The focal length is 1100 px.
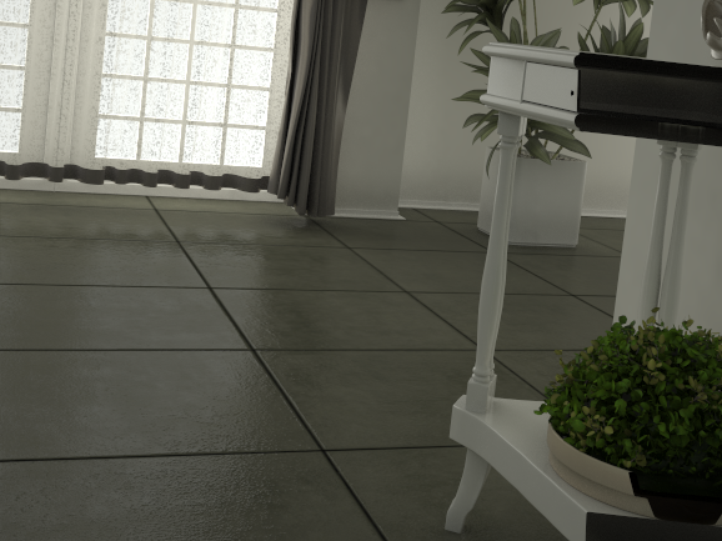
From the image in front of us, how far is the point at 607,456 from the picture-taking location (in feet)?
4.95

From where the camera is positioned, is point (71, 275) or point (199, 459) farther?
point (71, 275)

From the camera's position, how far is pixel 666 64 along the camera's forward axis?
187 centimetres

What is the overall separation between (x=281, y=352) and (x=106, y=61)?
73.4 inches

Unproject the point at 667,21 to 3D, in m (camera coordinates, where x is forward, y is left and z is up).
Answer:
(2.16, -0.62, 0.50)

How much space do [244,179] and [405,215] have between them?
0.79 meters

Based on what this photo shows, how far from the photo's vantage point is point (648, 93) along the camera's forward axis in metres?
1.67

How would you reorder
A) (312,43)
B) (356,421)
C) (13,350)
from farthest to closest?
1. (312,43)
2. (13,350)
3. (356,421)

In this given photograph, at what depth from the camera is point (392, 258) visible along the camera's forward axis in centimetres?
394

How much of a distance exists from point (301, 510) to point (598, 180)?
377cm

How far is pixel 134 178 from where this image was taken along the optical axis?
4334mm

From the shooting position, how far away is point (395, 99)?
4618 millimetres

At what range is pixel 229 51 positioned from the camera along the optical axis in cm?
425

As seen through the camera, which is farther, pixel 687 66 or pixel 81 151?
pixel 81 151

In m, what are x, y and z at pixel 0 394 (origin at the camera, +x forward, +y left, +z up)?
(2.28, 0.72, -0.24)

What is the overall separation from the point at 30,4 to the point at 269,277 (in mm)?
1456

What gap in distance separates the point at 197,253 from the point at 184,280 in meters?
0.39

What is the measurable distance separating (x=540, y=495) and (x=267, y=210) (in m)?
3.12

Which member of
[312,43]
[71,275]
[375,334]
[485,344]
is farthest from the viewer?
[312,43]

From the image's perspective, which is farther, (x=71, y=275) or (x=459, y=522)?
(x=71, y=275)

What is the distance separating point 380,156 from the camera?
4.66m

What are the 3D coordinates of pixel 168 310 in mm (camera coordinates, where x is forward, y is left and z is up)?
(2992, 512, -103)

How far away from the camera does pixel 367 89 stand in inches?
180
